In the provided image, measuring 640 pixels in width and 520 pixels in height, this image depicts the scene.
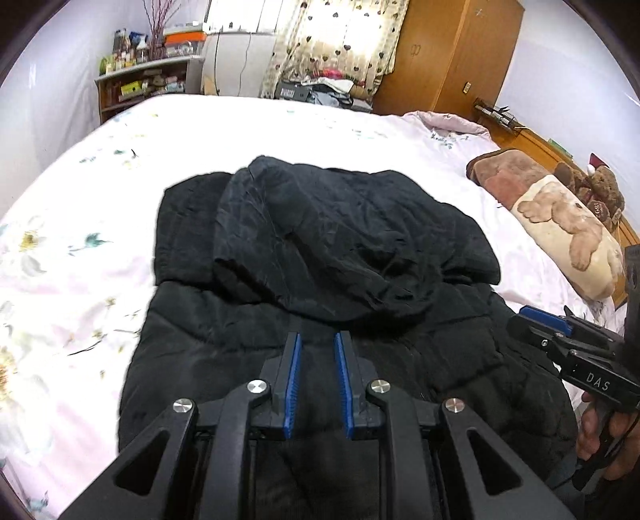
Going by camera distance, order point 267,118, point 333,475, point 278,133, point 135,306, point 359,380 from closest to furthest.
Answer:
point 359,380 < point 333,475 < point 135,306 < point 278,133 < point 267,118

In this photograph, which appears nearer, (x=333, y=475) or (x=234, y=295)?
(x=333, y=475)

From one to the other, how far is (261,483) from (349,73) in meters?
2.119

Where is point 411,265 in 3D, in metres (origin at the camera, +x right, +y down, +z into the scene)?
(0.092, -0.009, 0.224)

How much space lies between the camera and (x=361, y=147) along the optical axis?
0.630 m

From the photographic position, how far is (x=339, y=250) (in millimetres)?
209

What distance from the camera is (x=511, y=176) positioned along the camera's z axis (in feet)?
2.083

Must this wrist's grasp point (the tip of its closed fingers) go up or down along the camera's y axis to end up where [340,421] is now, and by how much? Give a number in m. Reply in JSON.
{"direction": "down", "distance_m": 0.068}

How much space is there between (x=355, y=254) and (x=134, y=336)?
21.3 cm

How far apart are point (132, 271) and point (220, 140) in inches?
15.43

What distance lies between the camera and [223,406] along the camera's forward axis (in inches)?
2.49

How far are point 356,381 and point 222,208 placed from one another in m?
0.208

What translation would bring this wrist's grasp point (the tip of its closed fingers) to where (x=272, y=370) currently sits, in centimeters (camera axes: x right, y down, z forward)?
(-1.6, 0.1, -4.5)

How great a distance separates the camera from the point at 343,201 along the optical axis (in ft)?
0.805

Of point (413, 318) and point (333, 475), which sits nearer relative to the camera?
point (333, 475)

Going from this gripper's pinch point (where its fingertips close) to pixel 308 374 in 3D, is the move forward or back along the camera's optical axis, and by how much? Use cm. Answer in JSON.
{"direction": "forward", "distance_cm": 4.0}

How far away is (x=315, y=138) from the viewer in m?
0.595

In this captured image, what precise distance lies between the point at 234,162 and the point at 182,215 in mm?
241

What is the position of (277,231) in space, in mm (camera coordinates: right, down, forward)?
(-36, -40, 225)

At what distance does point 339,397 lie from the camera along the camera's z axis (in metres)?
0.163

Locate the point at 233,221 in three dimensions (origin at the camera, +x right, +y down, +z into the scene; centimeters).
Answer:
(-7.6, -5.0, 21.7)

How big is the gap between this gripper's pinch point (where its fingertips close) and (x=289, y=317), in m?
0.074

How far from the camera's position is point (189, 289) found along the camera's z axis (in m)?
0.189

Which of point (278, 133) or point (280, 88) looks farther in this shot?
point (280, 88)

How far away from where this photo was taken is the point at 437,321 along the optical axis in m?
0.232

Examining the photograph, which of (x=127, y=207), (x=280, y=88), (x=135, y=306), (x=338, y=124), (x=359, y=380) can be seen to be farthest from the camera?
(x=280, y=88)

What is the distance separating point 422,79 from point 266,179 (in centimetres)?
157.2
